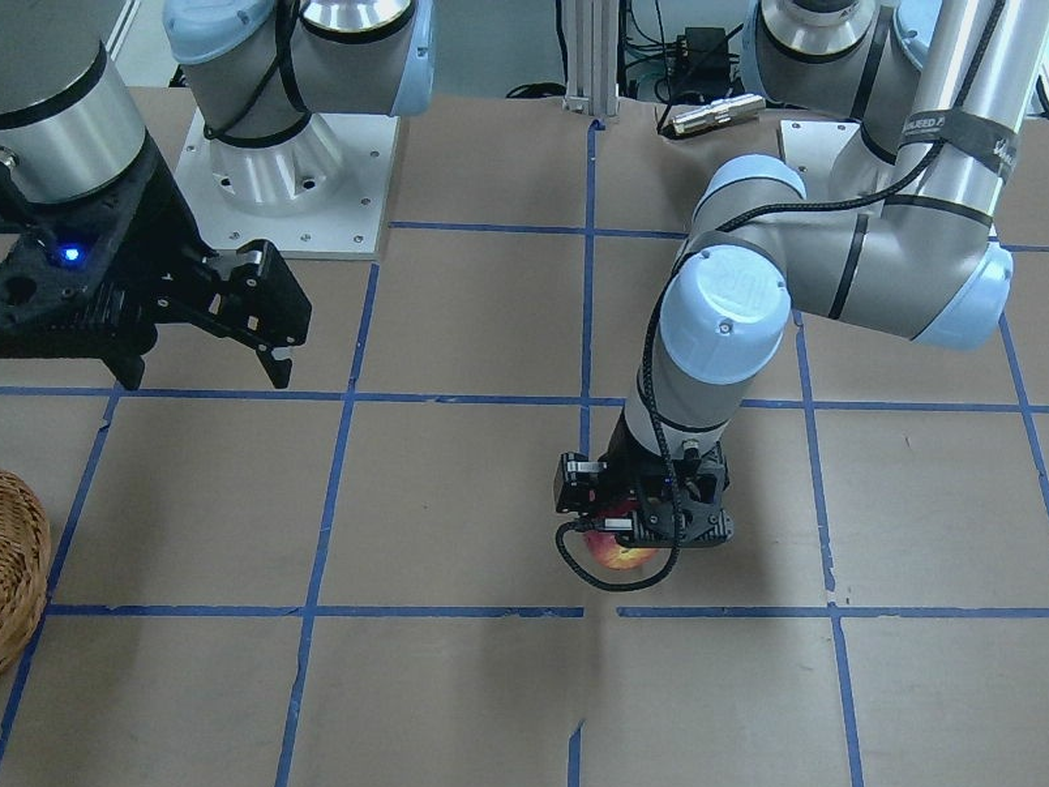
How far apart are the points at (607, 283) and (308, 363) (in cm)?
34.1
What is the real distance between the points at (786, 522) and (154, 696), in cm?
60.0
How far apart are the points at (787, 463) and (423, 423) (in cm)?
38.2
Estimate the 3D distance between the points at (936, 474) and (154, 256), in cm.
74.3
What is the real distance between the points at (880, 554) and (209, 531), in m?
0.652
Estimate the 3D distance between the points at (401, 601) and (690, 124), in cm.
70.7
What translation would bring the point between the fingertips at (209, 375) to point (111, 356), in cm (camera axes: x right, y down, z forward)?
-4.3, -0.7, -3.1
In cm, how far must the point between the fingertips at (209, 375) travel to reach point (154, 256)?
13.2
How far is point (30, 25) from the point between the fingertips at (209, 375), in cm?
24.6
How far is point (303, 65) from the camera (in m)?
0.914
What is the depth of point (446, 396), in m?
0.966
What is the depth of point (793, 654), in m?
0.840
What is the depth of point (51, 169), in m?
0.390
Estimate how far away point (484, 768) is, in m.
0.776
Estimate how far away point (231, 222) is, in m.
1.057
